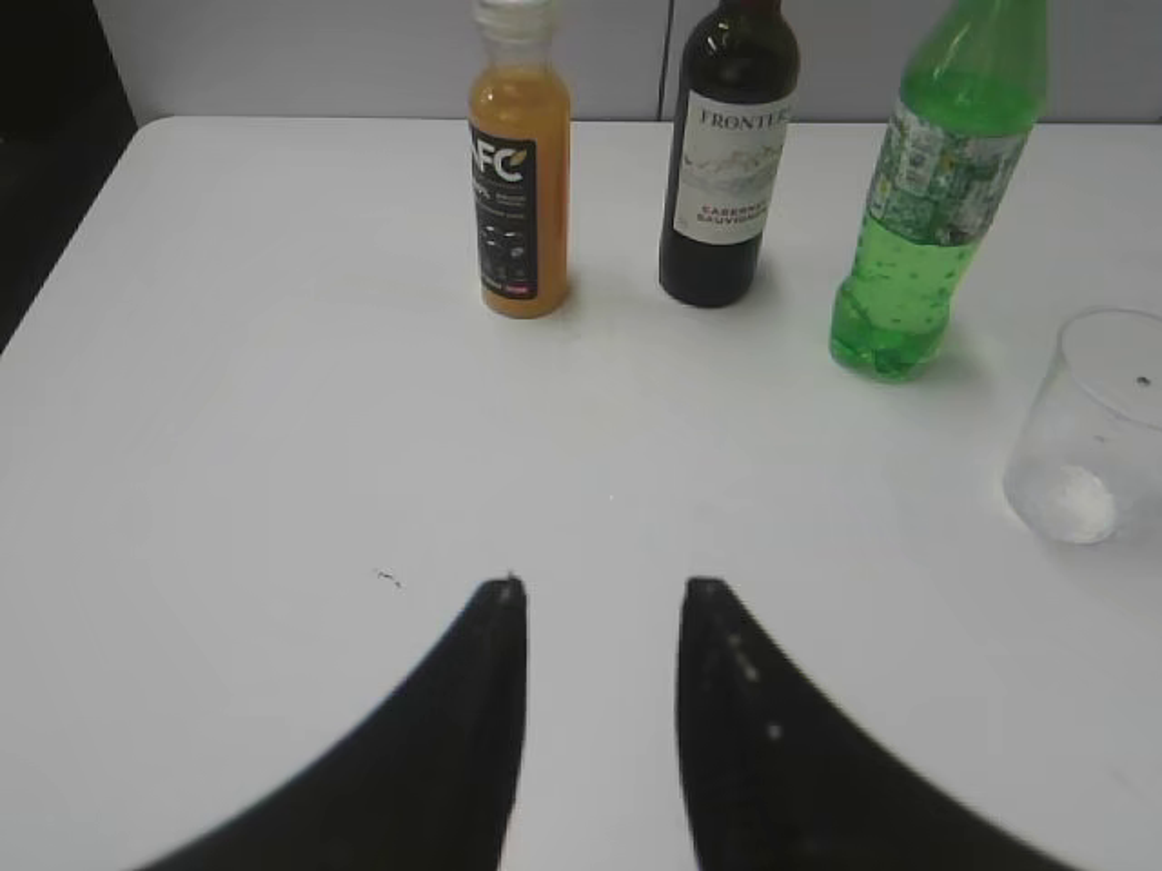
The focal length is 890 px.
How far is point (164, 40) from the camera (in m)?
0.640
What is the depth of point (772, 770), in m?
0.075
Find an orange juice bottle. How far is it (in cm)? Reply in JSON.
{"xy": [516, 191], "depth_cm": 47.1}
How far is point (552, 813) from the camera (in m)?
0.337
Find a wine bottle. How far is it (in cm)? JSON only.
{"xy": [730, 171], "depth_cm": 47.2}
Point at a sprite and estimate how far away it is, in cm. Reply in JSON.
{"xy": [932, 198], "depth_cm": 41.4}
